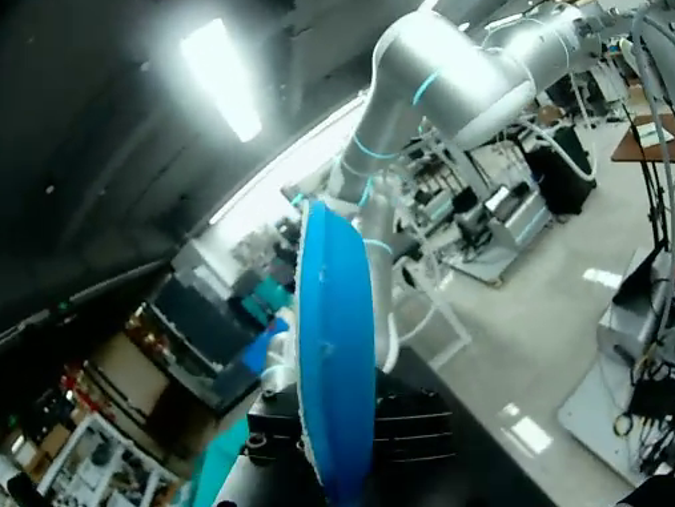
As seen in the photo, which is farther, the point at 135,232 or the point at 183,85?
the point at 135,232

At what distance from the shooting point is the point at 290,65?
3096mm

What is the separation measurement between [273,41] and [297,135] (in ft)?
6.442

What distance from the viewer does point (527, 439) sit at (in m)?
0.752

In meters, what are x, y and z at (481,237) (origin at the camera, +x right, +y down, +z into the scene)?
(1.170, -0.141, 2.089)

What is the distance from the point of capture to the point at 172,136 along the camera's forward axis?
8.924 feet

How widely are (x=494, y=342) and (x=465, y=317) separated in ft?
1.199

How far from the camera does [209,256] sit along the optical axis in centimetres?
454.2

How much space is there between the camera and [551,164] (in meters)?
1.430

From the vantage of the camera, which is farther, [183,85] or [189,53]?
[183,85]

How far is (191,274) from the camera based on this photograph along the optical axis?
1852 mm

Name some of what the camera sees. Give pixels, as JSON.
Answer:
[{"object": "insole", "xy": [337, 354]}]

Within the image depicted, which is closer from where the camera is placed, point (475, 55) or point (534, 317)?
point (475, 55)

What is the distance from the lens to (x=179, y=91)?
2149 mm

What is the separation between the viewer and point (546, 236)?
1606 mm

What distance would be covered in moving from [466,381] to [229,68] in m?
2.452

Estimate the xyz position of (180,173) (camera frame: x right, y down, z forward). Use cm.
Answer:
(-233.4, -120.5, 360.1)

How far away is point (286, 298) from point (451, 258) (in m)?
1.393
